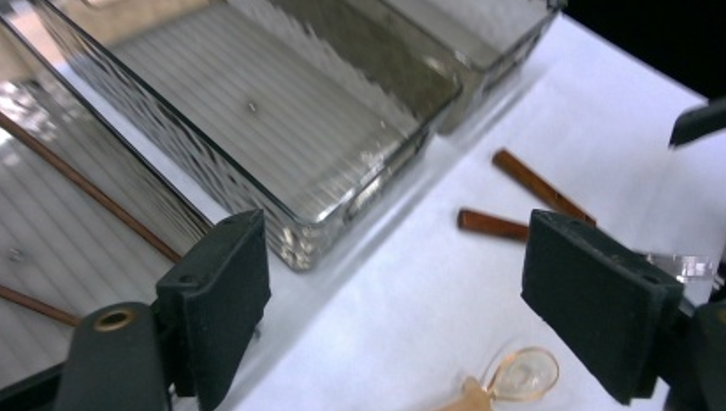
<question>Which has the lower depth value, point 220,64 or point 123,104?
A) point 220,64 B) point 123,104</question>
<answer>B)</answer>
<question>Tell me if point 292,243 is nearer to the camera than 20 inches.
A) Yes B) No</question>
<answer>A)</answer>
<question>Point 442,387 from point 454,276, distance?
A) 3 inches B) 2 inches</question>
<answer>A)</answer>
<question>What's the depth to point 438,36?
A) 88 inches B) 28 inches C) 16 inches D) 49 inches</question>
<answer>C)</answer>
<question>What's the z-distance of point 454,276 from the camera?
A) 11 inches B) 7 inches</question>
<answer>A)</answer>
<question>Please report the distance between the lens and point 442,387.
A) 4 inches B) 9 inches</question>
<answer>B)</answer>
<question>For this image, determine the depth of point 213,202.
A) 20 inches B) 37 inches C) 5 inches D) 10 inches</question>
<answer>D)</answer>
